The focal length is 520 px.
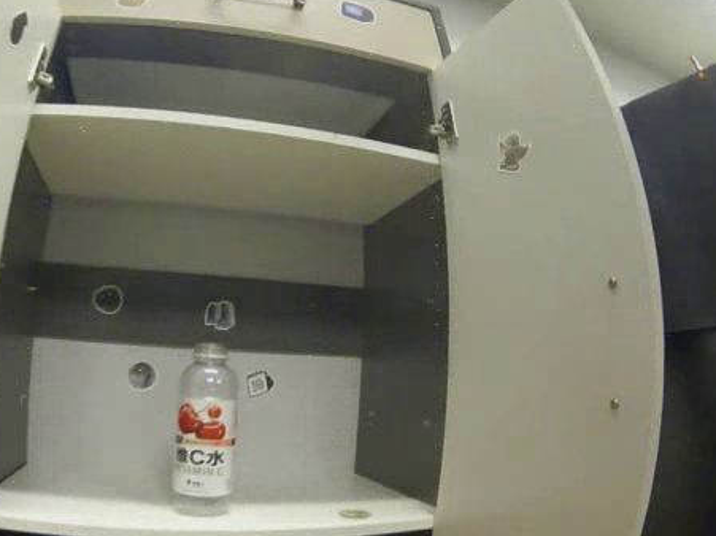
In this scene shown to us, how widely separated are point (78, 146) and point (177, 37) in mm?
189

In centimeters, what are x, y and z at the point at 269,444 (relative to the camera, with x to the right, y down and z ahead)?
(-11.3, 27.0, 63.6)

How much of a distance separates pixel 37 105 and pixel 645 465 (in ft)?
1.985

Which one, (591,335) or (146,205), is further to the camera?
(146,205)

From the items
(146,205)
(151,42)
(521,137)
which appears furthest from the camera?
(146,205)

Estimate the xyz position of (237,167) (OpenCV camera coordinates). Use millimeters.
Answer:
(-130, -131, 549)

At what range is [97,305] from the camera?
0.572 metres

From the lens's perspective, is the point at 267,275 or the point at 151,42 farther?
the point at 267,275

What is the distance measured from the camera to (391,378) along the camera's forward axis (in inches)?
24.66

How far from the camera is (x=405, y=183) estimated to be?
0.604m

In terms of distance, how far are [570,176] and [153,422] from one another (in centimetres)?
56.1

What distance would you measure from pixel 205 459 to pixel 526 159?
0.424 meters

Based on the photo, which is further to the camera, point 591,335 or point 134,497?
point 134,497

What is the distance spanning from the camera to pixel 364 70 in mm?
601

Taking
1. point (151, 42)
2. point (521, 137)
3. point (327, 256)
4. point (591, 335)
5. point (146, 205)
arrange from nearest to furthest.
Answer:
point (591, 335), point (521, 137), point (151, 42), point (146, 205), point (327, 256)

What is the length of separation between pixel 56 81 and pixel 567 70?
52.6cm

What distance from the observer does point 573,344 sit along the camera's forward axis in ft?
1.164

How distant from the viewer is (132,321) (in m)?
0.589

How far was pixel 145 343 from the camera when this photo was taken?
1.937 feet

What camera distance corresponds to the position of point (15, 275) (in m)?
0.425

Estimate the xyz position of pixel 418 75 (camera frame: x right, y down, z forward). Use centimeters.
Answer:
(8.9, -27.7, 60.5)

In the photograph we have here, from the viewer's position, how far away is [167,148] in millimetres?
493

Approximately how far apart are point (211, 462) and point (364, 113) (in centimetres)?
55.1
